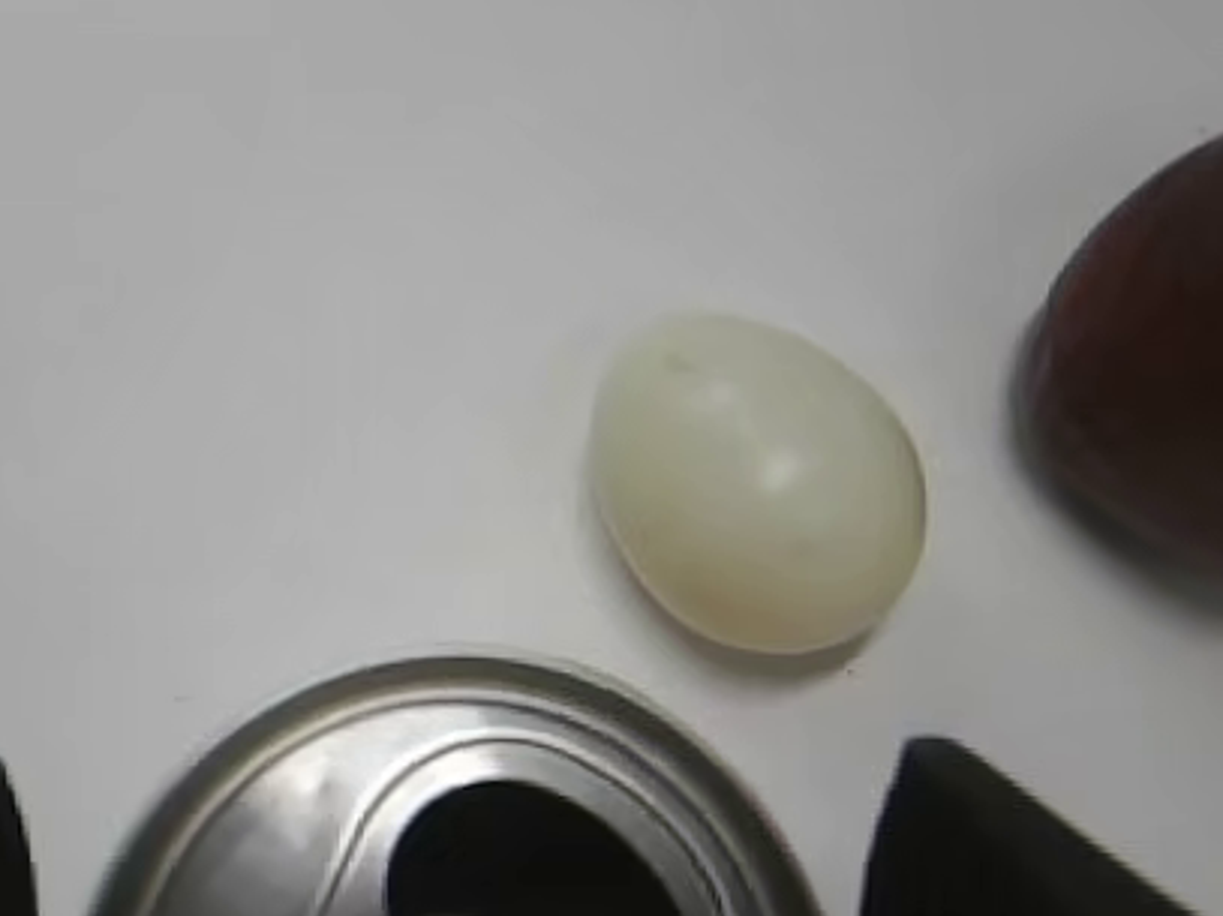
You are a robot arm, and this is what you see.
estimated depth of the white egg at <755, 482> (centimeters)	19
the white egg at <755, 482> width, estimated (centimeters)	5
